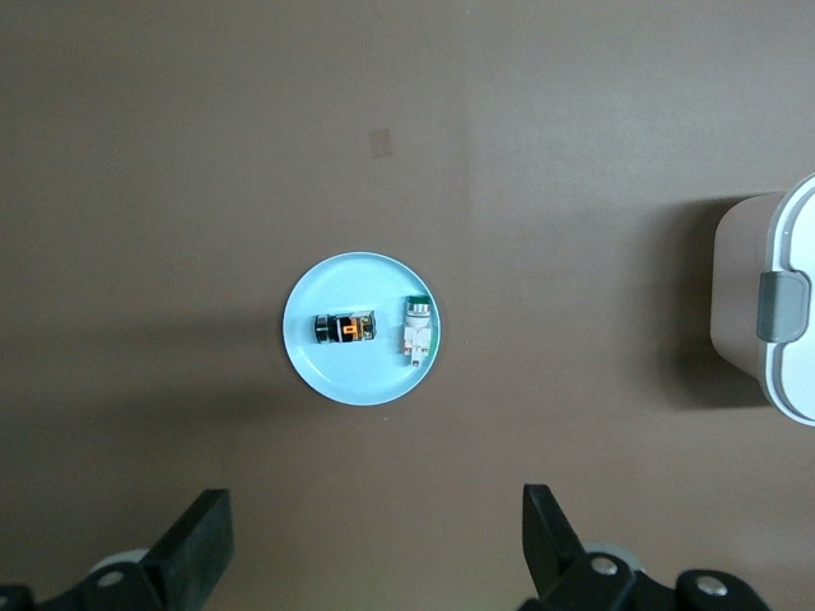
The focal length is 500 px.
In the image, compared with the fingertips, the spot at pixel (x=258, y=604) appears lower.
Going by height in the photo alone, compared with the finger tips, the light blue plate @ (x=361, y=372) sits higher.
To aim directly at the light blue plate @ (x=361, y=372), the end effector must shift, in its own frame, down.
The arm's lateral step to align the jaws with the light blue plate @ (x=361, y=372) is 0.052 m to the left.
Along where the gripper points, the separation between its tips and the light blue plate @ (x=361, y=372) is 0.438 m.
